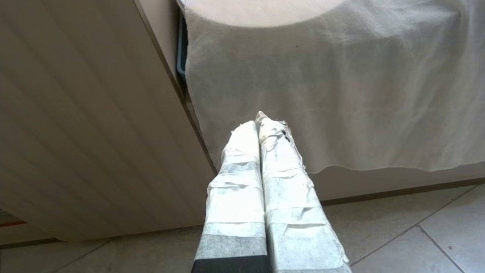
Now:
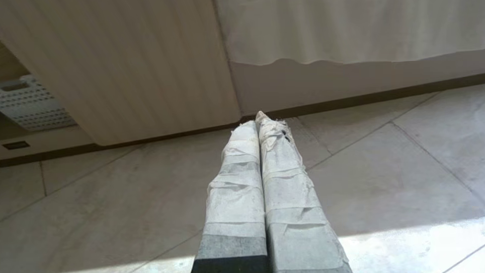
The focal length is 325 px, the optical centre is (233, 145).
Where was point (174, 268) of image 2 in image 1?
out of view
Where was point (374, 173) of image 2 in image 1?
out of view
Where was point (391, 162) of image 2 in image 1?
out of view
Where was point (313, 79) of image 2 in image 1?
[322, 182]
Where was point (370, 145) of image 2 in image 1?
[392, 258]
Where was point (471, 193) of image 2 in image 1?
out of view
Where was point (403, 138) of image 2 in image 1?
[432, 251]
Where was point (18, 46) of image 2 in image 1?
out of view
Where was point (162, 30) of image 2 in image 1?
[125, 150]
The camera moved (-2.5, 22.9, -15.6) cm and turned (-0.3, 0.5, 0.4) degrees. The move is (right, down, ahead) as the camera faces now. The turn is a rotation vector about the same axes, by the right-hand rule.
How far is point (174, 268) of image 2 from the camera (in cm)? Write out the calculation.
In image 1: out of view, so can't triangulate
Estimated depth ≈ 73.1 cm
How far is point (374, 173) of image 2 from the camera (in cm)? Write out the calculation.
In image 1: out of view, so can't triangulate
Estimated depth ≈ 78.0 cm
